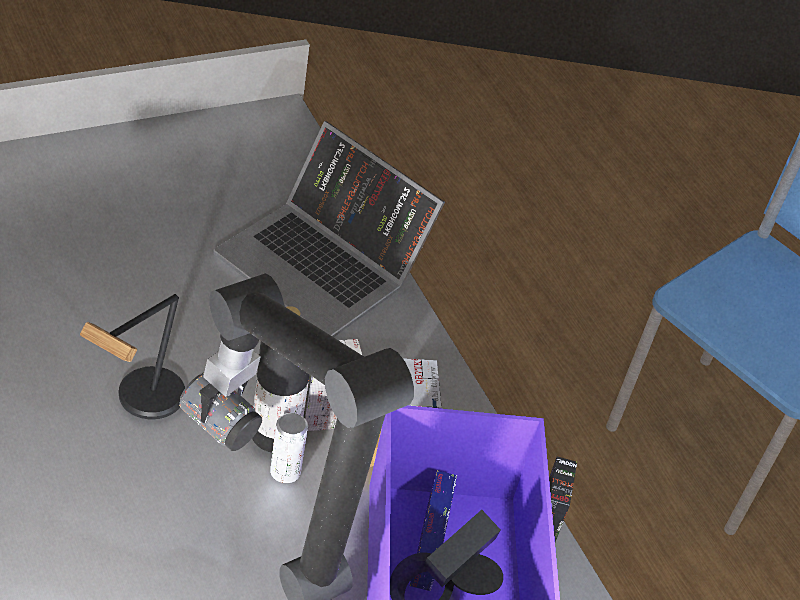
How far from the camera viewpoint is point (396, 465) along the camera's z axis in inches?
92.00

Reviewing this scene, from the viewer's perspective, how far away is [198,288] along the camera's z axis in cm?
265.5

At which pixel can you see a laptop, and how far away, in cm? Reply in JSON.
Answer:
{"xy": [338, 234], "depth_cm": 278.5}

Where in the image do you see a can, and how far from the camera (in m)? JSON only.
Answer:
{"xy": [288, 447], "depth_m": 2.287}

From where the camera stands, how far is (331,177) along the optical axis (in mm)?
2779

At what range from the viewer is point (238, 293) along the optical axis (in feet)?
6.371

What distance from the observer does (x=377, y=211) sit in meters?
2.732

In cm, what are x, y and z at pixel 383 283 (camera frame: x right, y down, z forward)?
(-3.3, -3.3, 272.0)

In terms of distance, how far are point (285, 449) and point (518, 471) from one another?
1.314 ft

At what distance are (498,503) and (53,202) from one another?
1094 mm

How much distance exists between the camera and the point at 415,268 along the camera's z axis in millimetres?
3698

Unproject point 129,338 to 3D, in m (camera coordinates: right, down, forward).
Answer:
(-0.501, 0.071, 2.540)

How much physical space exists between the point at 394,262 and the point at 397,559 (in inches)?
26.42

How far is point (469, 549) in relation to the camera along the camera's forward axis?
206.0cm

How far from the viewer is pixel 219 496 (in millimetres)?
2323

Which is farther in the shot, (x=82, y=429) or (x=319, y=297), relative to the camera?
(x=319, y=297)

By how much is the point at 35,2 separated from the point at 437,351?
7.535 ft

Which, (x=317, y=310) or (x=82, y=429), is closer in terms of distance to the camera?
(x=82, y=429)
